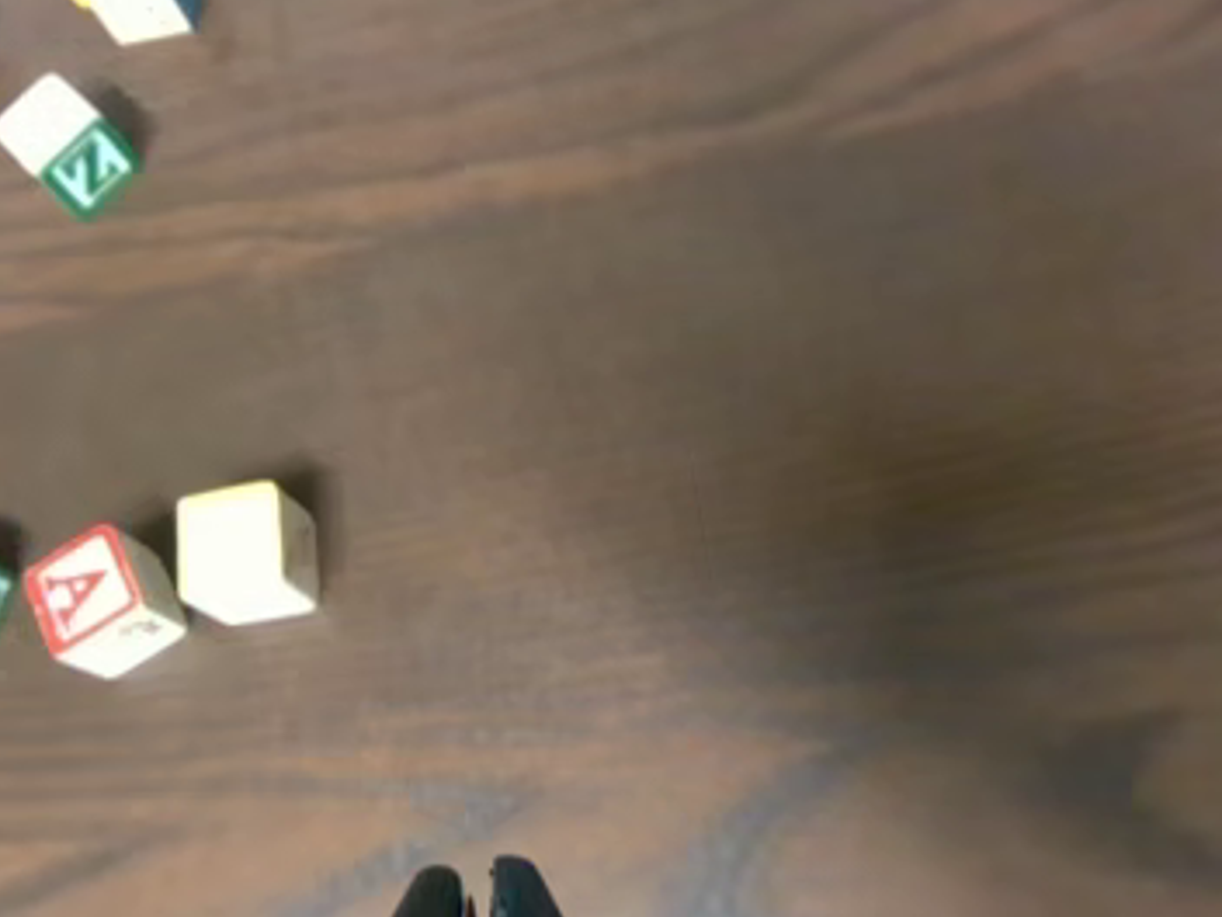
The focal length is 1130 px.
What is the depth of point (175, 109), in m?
0.404
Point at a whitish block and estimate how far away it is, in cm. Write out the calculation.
Position in the image: (98, 585)
Endpoints: (67, 543), (138, 662)
Span in the image = √((138 - 67)² + (662 - 543)²) = 139 px
Actual span ≈ 4.0 cm
Depth = focal length · actual span / span in the image = 1130 · 4.0 / 139 = 32.5 cm
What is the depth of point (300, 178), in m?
0.381
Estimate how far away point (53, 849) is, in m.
0.329
